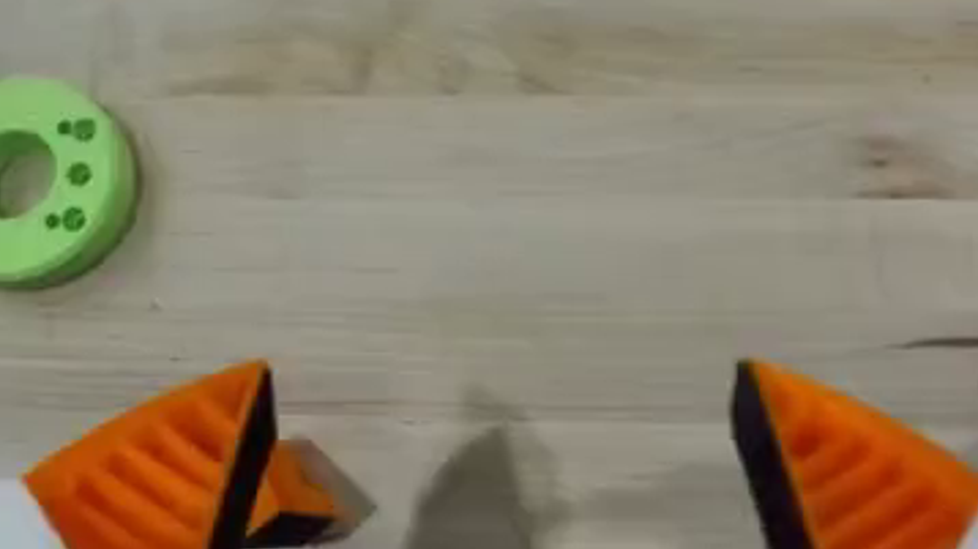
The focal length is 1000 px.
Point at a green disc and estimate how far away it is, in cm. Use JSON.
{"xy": [23, 118], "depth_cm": 41.2}
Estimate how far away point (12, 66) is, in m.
0.440
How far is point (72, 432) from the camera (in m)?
0.405
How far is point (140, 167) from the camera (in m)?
0.426
